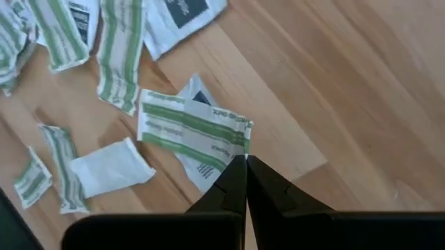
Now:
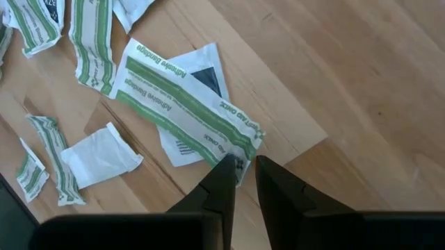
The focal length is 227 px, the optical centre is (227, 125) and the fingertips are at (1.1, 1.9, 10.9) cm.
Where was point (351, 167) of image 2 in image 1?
[345, 187]
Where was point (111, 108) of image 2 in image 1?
[130, 125]
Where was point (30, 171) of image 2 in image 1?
[31, 178]
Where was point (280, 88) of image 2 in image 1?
[289, 120]
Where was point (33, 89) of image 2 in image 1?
[49, 100]
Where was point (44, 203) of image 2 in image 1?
[41, 211]
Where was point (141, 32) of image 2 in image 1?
[168, 61]
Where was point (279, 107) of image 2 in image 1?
[287, 134]
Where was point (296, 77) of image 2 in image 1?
[304, 113]
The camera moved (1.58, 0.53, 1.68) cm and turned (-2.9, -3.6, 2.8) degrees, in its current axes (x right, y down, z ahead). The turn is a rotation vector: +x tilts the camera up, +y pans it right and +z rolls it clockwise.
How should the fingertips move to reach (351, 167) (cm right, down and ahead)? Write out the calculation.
In image 1: (345, 187)
Lens distortion: small
Without the rotation = (345, 187) rotated by (2.9, 3.6, -2.8) degrees = (365, 171)
Parallax in x = 365 − 351 = 14 px
Pixels from centre = 365 − 227 = 138 px
Depth = (focal length × move right − pixels from centre × move ahead) / parallax = (227 × 1.58 − 138 × 1.68) / 14 = (358.66 − 231.84) / 14 = 126.82 / 14 = 9.1 cm
Right of the camera = (x − centre x) × depth / focal length = (351 − 227) × 9.1 / 227 = 5.0 cm
Down from the camera = (y − centre y) × depth / focal length = (167 − 125) × 9.1 / 227 = 1.7 cm
From the fingertips = (right, down, depth) − fingertips = (5.0, 1.7, 9.1) − (1.1, 1.9, 10.9) = (3.9, -0.2, -1.8) cm
If I closed now, would that point be between the fingertips? maybe
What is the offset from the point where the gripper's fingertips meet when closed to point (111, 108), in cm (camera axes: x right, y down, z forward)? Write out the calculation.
In image 1: (130, 125)
Lens distortion: small
Without the rotation = (130, 125) rotated by (2.9, 3.6, -2.8) degrees = (146, 118)
Parallax in x = 146 − 111 = 35 px
Pixels from centre = 146 − 227 = -81 px
Depth = (focal length × move right − pixels from centre × move ahead) / parallax = (227 × 1.58 − (-81) × 1.68) / 35 = (358.66 − (-136.08)) / 35 = 494.74 / 35 = 14.1 cm
Right of the camera = (x − centre x) × depth / focal length = (111 − 227) × 14.1 / 227 = -7.2 cm
Down from the camera = (y − centre y) × depth / focal length = (108 − 125) × 14.1 / 227 = -1.1 cm
From the fingertips = (right, down, depth) − fingertips = (-7.2, -1.1, 14.1) − (1.1, 1.9, 10.9) = (-8.3, -3.0, 3.2) cm
If I closed now, would that point be between the fingertips? no
